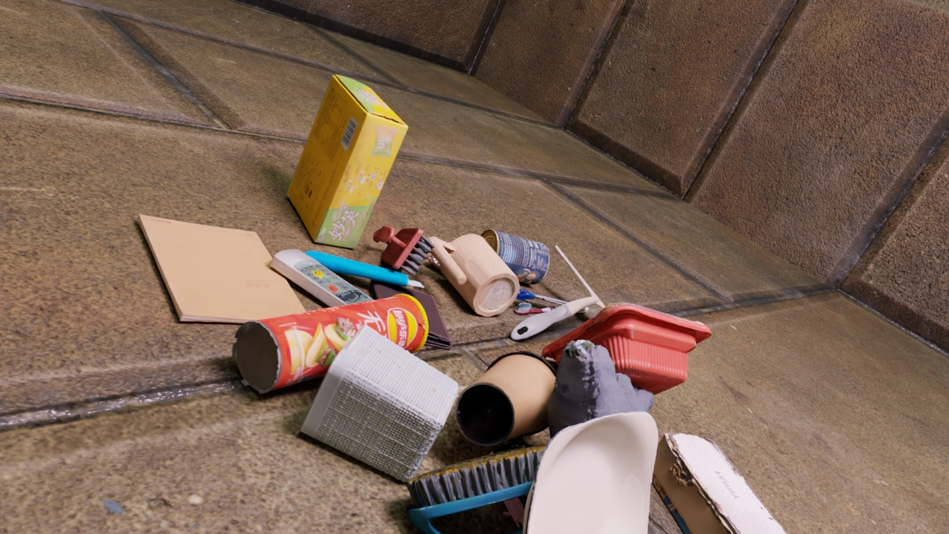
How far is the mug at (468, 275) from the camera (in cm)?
99.9
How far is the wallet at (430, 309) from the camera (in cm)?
89.1
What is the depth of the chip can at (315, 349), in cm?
71.1
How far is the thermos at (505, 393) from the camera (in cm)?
70.2
